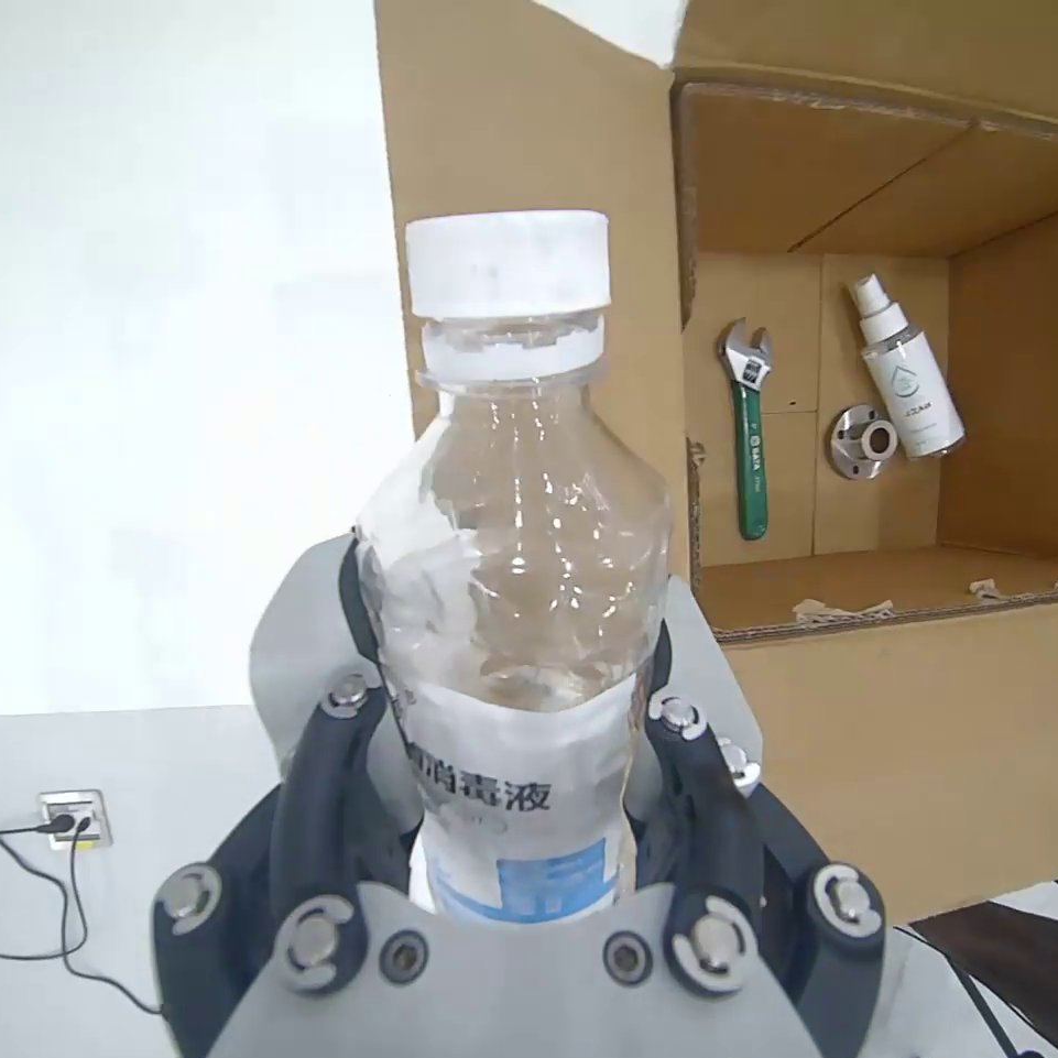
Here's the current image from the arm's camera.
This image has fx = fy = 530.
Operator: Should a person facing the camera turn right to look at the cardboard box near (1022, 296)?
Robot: no
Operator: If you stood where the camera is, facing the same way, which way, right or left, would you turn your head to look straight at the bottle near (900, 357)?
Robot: right
